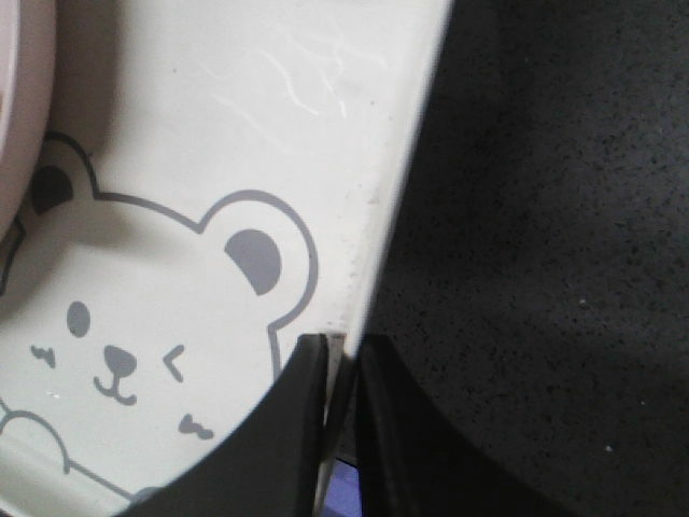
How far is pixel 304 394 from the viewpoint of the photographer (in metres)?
0.087

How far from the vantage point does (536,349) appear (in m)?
0.201

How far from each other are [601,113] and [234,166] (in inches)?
6.17

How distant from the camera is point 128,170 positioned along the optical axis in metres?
0.138

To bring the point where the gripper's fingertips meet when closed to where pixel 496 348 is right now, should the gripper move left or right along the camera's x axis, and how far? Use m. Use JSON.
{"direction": "right", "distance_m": 0.058}

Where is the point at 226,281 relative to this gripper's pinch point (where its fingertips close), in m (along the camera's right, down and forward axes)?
(-0.029, -0.020, 0.011)

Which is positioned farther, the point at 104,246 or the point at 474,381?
the point at 474,381

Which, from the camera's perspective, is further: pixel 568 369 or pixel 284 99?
pixel 568 369

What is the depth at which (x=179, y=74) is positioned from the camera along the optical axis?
5.20 inches

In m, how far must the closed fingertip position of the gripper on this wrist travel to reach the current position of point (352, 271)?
0.023

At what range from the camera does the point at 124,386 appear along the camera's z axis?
144 millimetres

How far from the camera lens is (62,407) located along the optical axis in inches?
5.99

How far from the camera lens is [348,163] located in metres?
0.120

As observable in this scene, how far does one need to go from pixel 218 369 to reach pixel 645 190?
0.168m

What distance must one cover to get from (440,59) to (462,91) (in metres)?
0.019

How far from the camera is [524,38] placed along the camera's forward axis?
0.228 metres

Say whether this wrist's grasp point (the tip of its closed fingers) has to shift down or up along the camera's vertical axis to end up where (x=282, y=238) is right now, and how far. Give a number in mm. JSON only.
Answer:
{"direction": "up", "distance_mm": 30}

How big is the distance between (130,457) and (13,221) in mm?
74

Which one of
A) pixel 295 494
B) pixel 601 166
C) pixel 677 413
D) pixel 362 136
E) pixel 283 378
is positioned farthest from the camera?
pixel 601 166

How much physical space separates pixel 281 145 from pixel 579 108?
5.73 inches

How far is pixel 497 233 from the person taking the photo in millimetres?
214

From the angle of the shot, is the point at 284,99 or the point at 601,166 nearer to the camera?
the point at 284,99

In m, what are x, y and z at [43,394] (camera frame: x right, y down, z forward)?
(-0.087, 0.045, 0.154)

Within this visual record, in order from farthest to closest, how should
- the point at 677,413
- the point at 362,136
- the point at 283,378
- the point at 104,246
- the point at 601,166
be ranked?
the point at 601,166, the point at 677,413, the point at 104,246, the point at 362,136, the point at 283,378

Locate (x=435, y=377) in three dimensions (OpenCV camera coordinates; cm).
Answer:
(3.6, 5.4, 21.0)

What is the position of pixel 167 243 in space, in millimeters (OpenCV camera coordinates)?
(-45, 1, 136)

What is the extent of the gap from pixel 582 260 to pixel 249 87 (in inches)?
5.65
